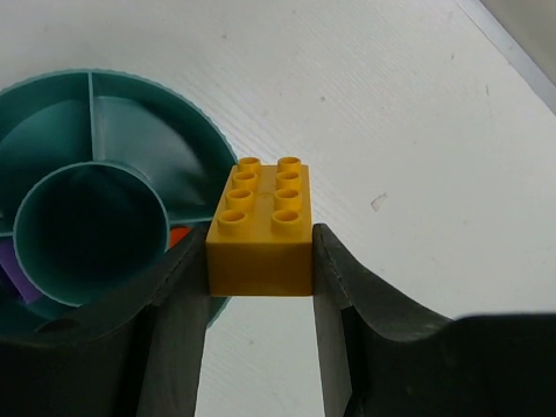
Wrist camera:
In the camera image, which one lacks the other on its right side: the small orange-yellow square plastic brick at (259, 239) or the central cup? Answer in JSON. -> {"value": "the small orange-yellow square plastic brick"}
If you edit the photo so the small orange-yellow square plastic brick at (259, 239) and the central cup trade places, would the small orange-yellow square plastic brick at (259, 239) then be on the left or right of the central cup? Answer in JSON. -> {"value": "left"}
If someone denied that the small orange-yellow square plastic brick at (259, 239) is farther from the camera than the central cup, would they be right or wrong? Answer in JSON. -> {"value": "right"}
